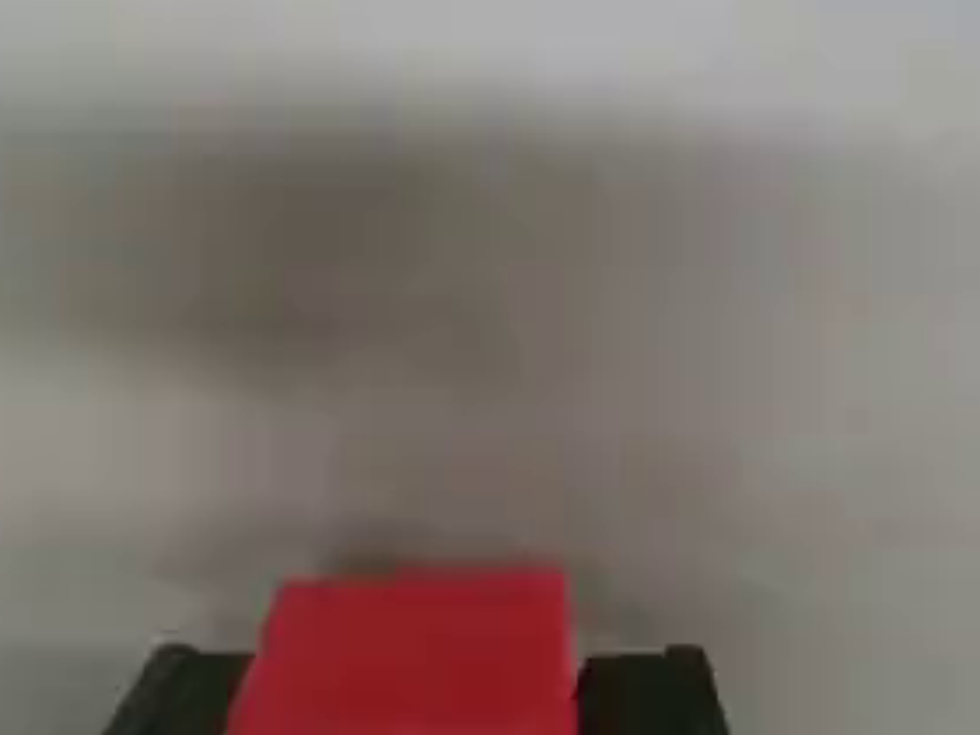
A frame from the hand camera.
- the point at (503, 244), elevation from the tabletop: 0.000 meters
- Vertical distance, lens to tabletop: 0.167 meters
